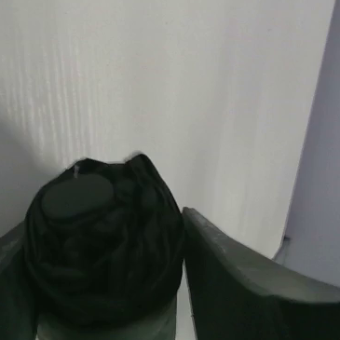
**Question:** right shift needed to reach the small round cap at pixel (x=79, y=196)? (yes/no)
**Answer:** No.

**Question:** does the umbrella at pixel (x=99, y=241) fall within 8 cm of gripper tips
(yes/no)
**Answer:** Yes.

